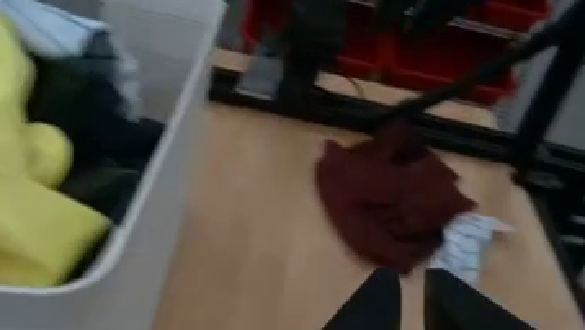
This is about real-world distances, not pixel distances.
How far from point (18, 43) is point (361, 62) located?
183.4 centimetres

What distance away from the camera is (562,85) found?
0.712m

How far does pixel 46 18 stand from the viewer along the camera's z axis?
0.377m

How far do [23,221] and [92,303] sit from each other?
0.071m

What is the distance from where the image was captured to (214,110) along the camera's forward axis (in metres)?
0.765

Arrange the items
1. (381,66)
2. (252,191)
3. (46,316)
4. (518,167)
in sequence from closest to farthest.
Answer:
(46,316) → (252,191) → (518,167) → (381,66)

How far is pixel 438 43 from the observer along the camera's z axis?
218.3 cm

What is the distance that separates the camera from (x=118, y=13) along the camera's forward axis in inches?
19.39

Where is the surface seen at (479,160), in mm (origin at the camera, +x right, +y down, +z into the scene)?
(289, -7, 788)

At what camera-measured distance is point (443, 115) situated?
0.891 metres

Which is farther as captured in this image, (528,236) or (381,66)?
(381,66)

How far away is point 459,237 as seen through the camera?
556 millimetres

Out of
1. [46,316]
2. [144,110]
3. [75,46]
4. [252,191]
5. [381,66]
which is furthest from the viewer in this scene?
[381,66]

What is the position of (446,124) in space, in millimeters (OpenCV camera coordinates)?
(249, -65, 831)

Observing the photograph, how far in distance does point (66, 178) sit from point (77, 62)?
9.0 centimetres

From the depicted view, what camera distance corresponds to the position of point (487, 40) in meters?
2.133

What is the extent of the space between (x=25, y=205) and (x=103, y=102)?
136 mm

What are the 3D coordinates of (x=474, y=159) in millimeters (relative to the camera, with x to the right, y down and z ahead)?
(281, -9, 790)

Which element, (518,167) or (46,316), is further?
(518,167)

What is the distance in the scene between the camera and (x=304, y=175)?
2.213 ft

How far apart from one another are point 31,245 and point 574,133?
3135mm

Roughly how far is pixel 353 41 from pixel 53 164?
1.930 meters

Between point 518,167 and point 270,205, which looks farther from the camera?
point 518,167
